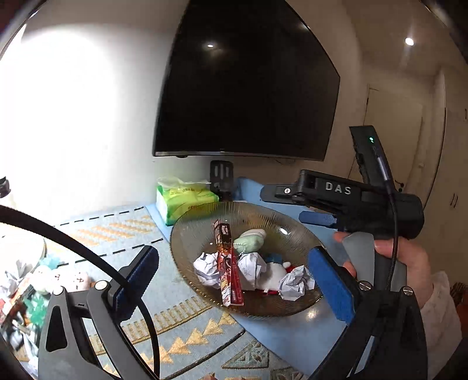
The long red box measures 28 millimeters across.
The camera sees the patterned mat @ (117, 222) at a depth of 338 millimeters.
The camera sees the green tissue pack at a depth of 391 millimeters.
The distance from the camera to the wall-mounted TV is 355 millimeters.
Relative to the camera, the long red box sits at a depth of 234 millimeters.
